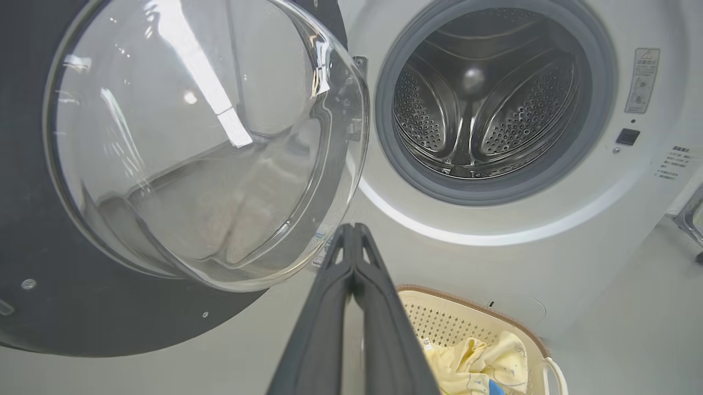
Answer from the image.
the drum located at (478, 99) range from camera - 70 cm
point (483, 235) range from camera - 51 cm
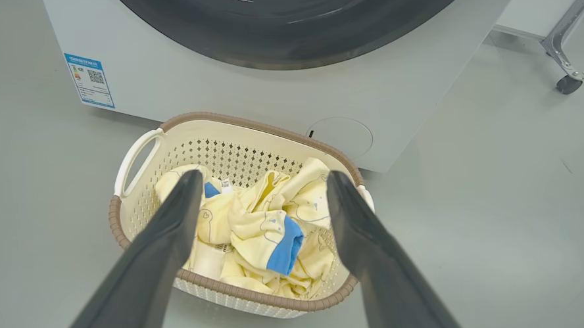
the washing machine door located at (291, 45) range from camera - 38 cm
point (157, 153) range from camera - 42 cm
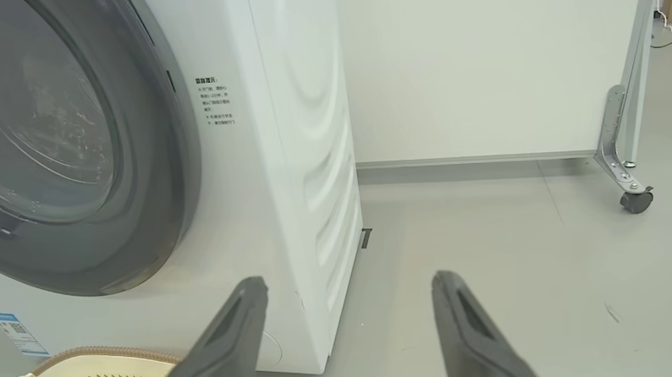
the white panel located at (487, 56) range from camera - 97 cm
point (519, 35) range from camera - 94 cm
